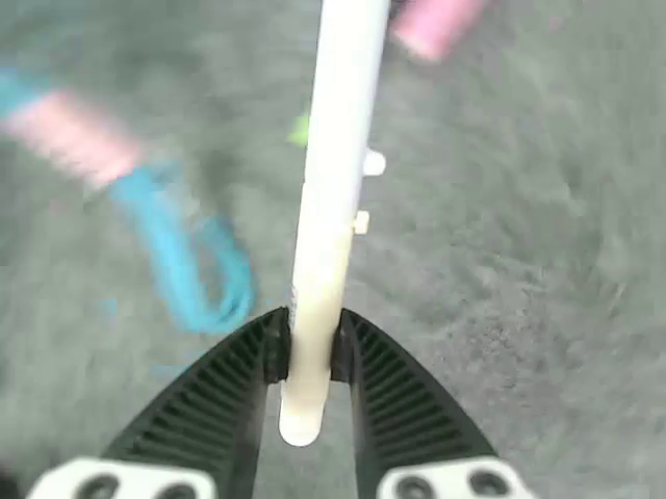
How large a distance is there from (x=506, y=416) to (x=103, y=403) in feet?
0.673

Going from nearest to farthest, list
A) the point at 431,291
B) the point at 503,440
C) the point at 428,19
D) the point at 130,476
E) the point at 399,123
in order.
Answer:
the point at 130,476 < the point at 428,19 < the point at 399,123 < the point at 431,291 < the point at 503,440

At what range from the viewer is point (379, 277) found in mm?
224

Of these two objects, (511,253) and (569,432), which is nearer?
(511,253)

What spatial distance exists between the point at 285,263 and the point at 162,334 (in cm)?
6.9

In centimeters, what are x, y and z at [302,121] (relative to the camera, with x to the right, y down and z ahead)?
(-1.8, -5.6, 20.4)

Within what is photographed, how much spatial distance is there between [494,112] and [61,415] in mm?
253

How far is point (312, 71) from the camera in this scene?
200 millimetres

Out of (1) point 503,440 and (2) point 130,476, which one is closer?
(2) point 130,476

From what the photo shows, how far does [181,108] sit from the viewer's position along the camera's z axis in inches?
7.91

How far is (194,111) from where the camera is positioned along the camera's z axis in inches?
7.92

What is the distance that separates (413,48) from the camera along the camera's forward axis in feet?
0.636

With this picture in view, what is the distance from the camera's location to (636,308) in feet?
0.779

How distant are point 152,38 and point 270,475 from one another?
21.4 centimetres

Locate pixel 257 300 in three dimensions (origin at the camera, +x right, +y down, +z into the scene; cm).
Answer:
(-4.1, 2.4, 22.4)

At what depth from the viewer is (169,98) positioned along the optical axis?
19.9 cm

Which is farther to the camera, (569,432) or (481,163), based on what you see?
(569,432)

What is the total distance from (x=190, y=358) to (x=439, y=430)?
0.560 ft

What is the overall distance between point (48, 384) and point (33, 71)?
14.5cm

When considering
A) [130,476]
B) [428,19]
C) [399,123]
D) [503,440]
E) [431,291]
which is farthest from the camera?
[503,440]

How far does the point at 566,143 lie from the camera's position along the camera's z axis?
0.704ft

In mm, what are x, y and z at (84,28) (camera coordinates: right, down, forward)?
(-105, -90, 190)

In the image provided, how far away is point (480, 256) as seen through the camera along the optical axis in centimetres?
22.5
